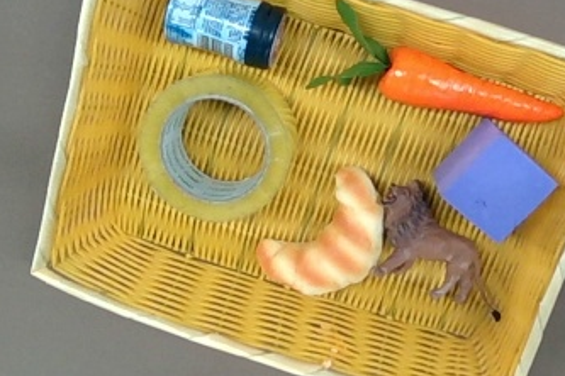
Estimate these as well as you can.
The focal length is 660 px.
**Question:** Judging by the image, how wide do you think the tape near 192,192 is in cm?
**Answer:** 11.4

